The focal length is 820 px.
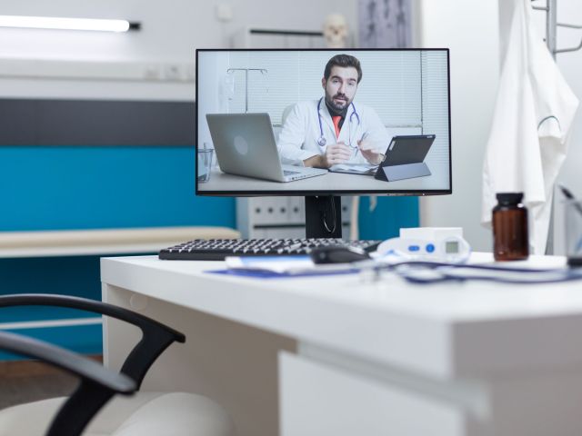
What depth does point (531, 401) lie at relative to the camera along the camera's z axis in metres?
0.68

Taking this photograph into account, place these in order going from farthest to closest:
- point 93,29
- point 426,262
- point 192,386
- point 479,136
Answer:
point 93,29 > point 479,136 > point 192,386 > point 426,262

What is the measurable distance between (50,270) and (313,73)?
2.76m

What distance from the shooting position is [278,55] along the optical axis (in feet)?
5.70

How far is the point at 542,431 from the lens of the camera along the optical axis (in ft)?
2.40

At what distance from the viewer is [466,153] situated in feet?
11.5

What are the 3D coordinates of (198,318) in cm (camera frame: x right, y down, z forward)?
(-19, 20, 165)

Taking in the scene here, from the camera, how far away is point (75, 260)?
415 cm

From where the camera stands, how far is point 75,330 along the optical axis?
4.16 m

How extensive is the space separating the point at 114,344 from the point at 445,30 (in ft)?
7.99

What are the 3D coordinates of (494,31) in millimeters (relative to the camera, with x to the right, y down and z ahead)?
(866, -796, 3479)

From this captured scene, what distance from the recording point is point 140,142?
4.25 meters

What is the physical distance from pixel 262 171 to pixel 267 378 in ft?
1.41

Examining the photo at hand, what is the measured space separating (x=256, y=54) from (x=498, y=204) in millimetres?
723

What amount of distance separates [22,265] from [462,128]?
2233 millimetres

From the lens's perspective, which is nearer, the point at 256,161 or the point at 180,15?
the point at 256,161

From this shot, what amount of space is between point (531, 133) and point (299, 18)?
2.01 metres

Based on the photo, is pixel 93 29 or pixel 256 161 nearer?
pixel 256 161

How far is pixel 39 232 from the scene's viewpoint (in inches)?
151

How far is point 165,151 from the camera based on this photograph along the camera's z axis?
4316 millimetres

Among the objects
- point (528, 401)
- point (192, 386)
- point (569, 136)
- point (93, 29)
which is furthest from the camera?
point (93, 29)

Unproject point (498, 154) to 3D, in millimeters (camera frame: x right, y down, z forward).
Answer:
(739, -225, 2904)

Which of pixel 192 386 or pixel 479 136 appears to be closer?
pixel 192 386
